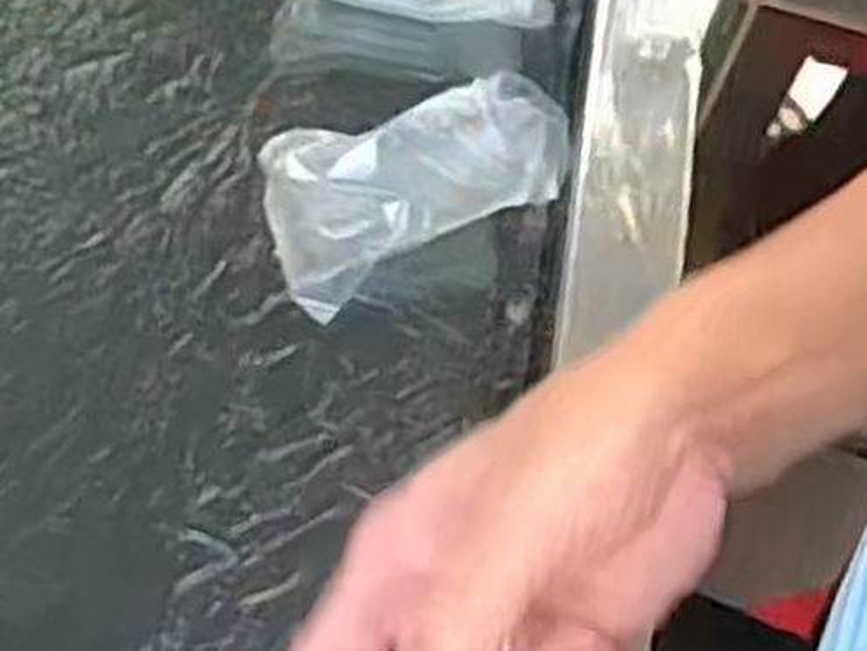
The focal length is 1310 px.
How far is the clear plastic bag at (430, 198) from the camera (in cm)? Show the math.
Edges: (270, 236), (567, 153)
True size ~ 10.9 cm
Apparent size = sqrt((567 - 270)**2 + (236 - 153)**2) = 308 px
Depth = focal length * true size / apparent size = 1310 * 10.9 / 308 = 46.4 cm
